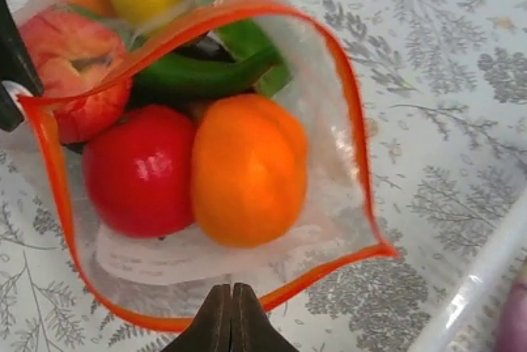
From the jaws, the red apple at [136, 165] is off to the left as seen in the photo.
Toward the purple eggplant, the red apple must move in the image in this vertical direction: down.
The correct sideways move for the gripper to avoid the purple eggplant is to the left.
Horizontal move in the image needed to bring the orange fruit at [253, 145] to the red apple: left.
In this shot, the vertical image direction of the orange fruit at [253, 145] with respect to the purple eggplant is up.
